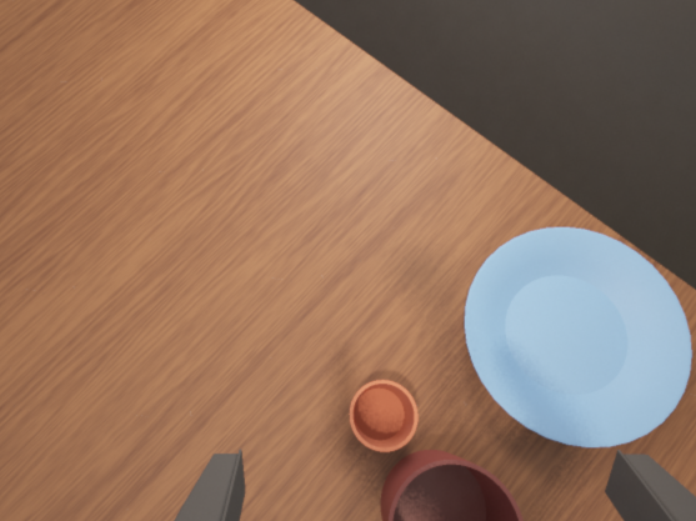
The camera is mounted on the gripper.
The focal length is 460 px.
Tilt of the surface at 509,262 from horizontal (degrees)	29 deg
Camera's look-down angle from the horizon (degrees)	73 deg
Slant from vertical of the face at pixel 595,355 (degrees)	90 deg
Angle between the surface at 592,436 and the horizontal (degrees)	28 deg
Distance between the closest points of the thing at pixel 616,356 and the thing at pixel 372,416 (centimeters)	6.4 centimeters
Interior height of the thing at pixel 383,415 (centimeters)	5.1 centimeters
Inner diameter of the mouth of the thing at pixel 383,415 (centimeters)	4.8 centimeters
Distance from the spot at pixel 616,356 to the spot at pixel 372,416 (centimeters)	22.5 centimeters
